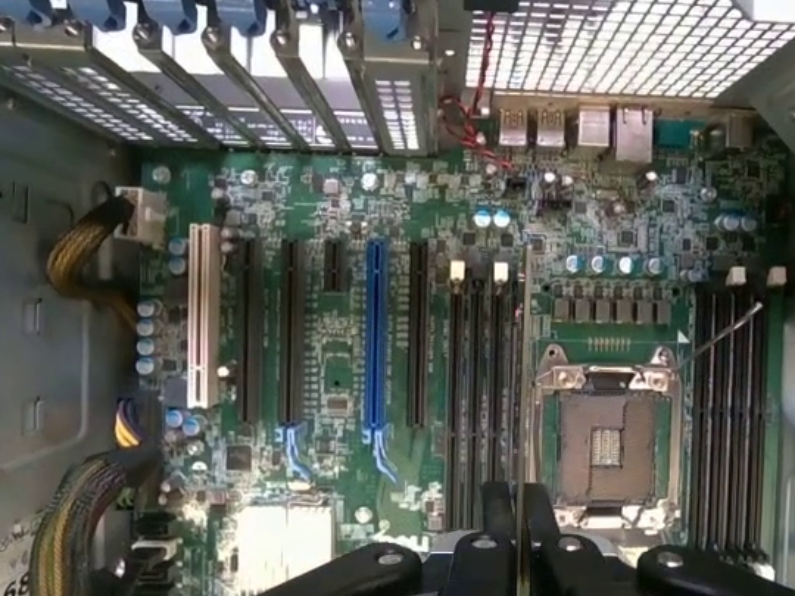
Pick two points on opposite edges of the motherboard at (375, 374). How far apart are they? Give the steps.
Actual size ≈ 27.3 cm
Edges: (142, 389), (691, 355)
Apparent size = √((691 - 142)² + (389 - 355)²) = 550 px
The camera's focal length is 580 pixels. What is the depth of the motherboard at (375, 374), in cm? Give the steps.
Distance from the camera = focal length · actual size / apparent size = 580 · 27.3 / 550 = 28.8 cm
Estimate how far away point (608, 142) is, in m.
0.26
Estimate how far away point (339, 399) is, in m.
0.29
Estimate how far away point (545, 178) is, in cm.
27.7
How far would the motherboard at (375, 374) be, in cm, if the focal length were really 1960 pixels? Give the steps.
Distance from the camera = focal length · actual size / apparent size = 1960 · 27.3 / 550 = 97.3 cm
